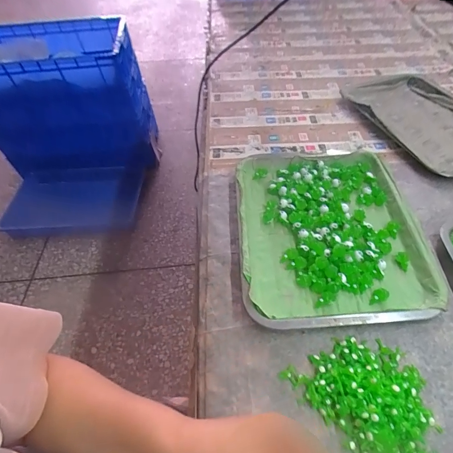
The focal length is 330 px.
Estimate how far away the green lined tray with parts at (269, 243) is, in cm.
46.2
